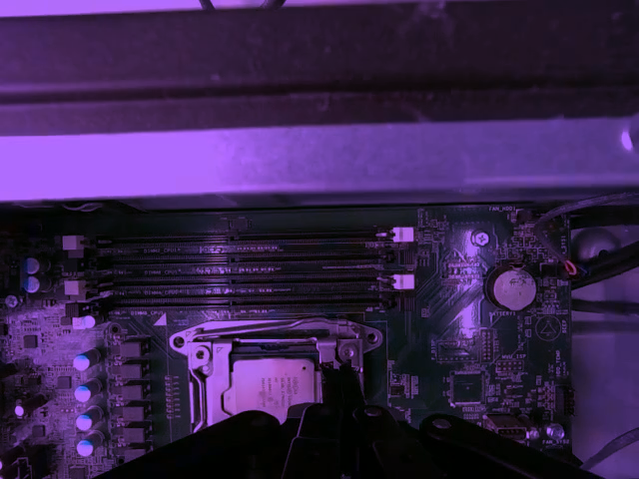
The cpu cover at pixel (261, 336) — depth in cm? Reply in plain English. The range from the camera to the cpu cover at pixel (261, 336) is 18.9 cm.
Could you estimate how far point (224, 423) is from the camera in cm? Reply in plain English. Along the camera's viewing axis, point (224, 423) is 10.3 cm out.
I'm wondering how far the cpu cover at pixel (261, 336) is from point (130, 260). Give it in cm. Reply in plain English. The distance separating point (130, 260) and the cpu cover at pixel (261, 336) is roughly 7.3 cm.
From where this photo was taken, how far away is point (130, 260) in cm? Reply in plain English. The estimated depth of point (130, 260) from the camera is 19.0 cm.
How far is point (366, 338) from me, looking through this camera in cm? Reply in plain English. In camera coordinates, point (366, 338) has a depth of 19.0 cm.
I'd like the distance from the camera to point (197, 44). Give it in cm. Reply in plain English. The camera is separated from point (197, 44) by 3.9 cm.
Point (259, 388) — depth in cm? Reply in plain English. Point (259, 388) sits 18.5 cm from the camera.
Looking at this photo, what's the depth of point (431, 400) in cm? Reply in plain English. The z-distance from the camera to point (431, 400) is 19.2 cm.
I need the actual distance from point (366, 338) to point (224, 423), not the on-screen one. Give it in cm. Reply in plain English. The actual distance between point (366, 338) and point (224, 423) is close to 9.9 cm.
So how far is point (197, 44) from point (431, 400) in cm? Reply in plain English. The estimated distance from point (431, 400) to point (197, 44) is 19.2 cm.
